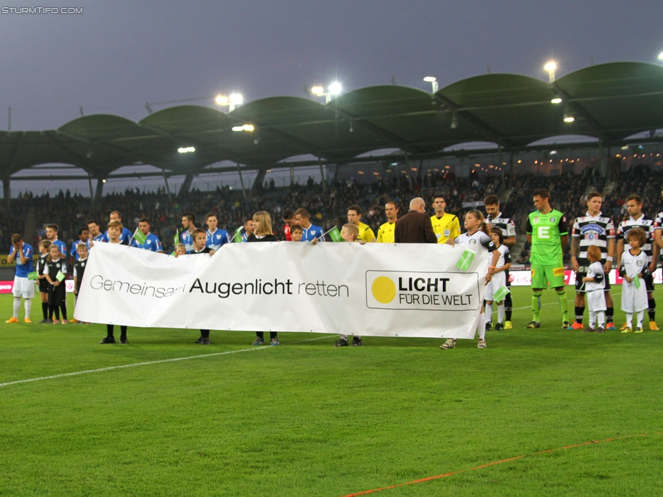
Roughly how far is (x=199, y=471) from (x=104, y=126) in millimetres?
35902

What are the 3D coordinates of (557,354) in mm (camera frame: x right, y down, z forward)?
(2719, 1272, 8490)

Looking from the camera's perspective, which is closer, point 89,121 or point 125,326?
point 125,326

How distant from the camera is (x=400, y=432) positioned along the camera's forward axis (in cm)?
477

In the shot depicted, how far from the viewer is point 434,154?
1675 inches

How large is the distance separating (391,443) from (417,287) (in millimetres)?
5156

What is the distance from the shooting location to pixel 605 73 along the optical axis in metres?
27.5

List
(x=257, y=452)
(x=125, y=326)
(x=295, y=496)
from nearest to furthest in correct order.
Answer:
(x=295, y=496) → (x=257, y=452) → (x=125, y=326)

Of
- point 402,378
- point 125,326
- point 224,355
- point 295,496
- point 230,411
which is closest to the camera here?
point 295,496

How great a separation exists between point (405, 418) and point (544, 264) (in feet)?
24.1

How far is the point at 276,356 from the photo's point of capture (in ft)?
28.7

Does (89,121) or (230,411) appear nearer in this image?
(230,411)

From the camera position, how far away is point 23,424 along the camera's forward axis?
5.17 metres

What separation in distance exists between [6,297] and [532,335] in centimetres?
2315

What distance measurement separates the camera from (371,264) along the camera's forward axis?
383 inches

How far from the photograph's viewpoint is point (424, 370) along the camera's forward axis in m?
7.38

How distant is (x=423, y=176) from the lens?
4254cm

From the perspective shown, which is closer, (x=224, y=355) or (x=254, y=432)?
(x=254, y=432)

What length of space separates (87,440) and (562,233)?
9.00 metres

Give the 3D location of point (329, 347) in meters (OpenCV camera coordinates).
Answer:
(-0.03, 1.37, 9.77)

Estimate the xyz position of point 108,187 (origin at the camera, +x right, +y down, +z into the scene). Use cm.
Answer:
(-1575, -434, 4991)

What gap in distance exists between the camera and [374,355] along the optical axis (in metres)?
8.63

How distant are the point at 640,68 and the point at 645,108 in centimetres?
666
